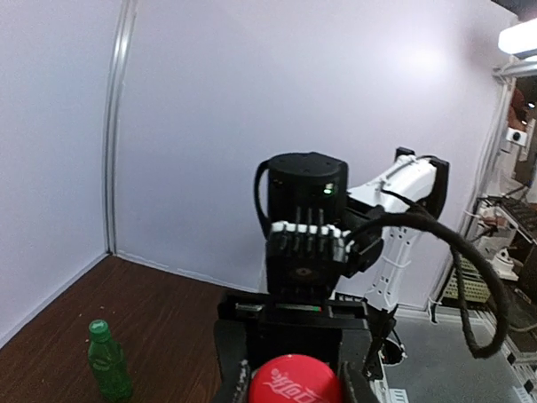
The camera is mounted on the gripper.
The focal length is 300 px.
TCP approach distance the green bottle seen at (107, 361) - 17cm
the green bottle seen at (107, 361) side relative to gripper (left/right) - left
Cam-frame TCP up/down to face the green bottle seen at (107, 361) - down
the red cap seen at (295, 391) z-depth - 8cm
